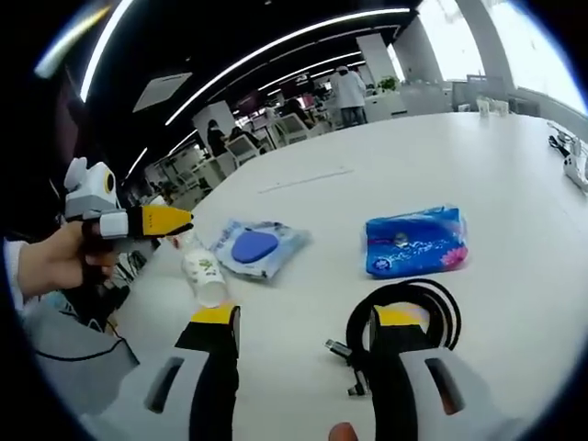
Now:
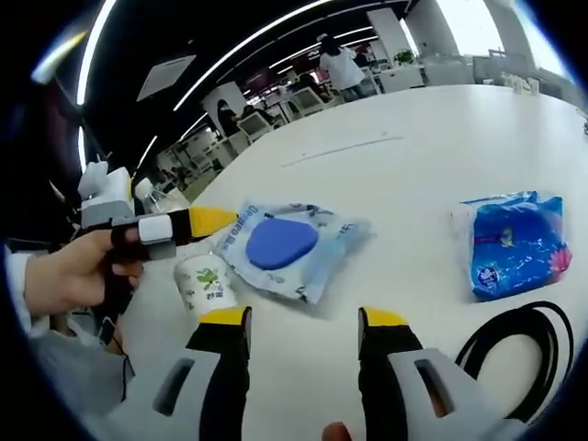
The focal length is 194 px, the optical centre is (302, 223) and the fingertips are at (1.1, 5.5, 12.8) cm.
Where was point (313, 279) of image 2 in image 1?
[272, 265]
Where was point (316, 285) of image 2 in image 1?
[272, 268]
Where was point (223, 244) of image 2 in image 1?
[214, 248]
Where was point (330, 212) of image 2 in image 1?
[287, 227]
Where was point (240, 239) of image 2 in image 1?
[227, 245]
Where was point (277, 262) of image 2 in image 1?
[251, 258]
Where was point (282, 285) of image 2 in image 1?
[253, 269]
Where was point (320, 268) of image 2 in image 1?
[277, 260]
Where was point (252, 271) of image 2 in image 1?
[234, 264]
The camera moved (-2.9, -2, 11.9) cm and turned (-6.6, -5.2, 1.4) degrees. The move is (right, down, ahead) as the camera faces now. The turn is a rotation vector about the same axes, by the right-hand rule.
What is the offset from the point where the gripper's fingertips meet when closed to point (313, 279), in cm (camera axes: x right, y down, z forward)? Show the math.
Match in image 1: (272, 265)
Lens distortion: small
Without the rotation = (272, 265) rotated by (6.6, 5.2, -1.4) degrees = (291, 242)
Parallax in y = 242 - 279 = -37 px
Pixels from centre = 242 - 223 = 19 px
Depth = (focal length * move down - pixels from centre * move ahead) / parallax = (194 * (-2) - 19 * 11.9) / (-37) = (-388 - 226.1) / (-37) = -614.1 / (-37) = 16.6 cm
Right of the camera ~ 1.0 cm
Down from the camera ~ 5.0 cm
From the fingertips = (right, down, depth) - fingertips = (1.0, 5.0, 16.6) - (1.1, 5.5, 12.8) = (-0.1, -0.5, 3.8) cm
If I closed now, would that point be between the fingertips? no
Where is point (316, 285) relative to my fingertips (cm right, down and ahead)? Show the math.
Match in image 1: (272, 268)
Lens distortion: small
Without the rotation = (272, 268) rotated by (6.6, 5.2, -1.4) degrees = (291, 245)
Parallax in y = 245 - 285 = -40 px
Pixels from centre = 245 - 223 = 22 px
Depth = (focal length * move down - pixels from centre * move ahead) / parallax = (194 * (-2) - 22 * 11.9) / (-40) = (-388 - 261.8) / (-40) = -649.8 / (-40) = 16.2 cm
Right of the camera ~ 1.2 cm
Down from the camera ~ 5.4 cm
From the fingertips = (right, down, depth) - fingertips = (1.2, 5.4, 16.2) - (1.1, 5.5, 12.8) = (0.1, -0.1, 3.4) cm
If I closed now, would that point be between the fingertips? no
